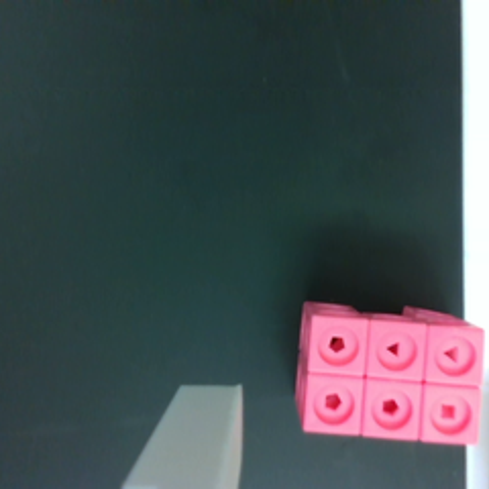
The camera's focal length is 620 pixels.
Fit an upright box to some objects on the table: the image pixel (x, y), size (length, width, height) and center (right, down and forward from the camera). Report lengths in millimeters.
- pink plastic cube block: [335, 339], [21, 21, 40], [31, 32, 223] mm

